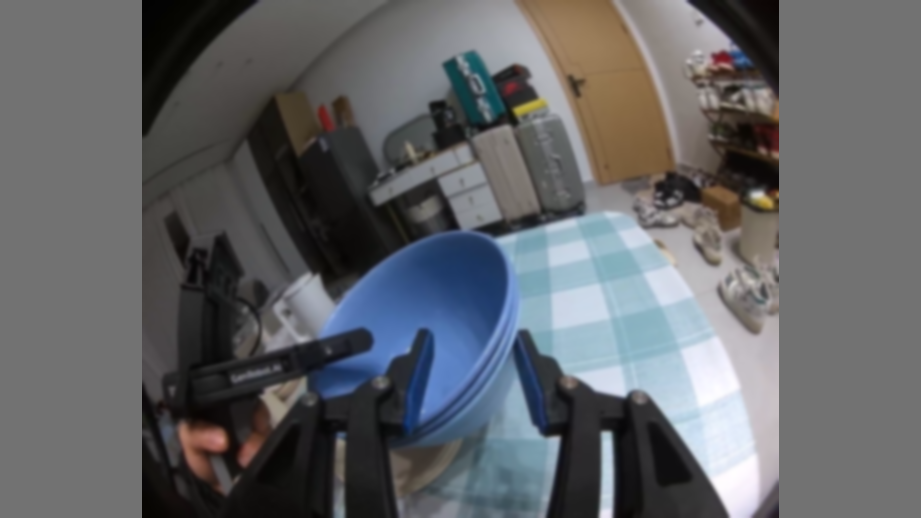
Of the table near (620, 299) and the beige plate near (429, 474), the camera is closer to the beige plate.
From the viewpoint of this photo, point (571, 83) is 1.661 m away.
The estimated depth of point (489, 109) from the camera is 1.589 m.
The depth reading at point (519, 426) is 0.223 m.
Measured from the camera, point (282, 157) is 2.047 m away.
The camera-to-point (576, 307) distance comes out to 0.339 m.
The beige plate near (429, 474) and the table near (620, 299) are 0.335 m apart.
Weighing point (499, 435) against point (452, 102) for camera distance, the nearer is point (499, 435).
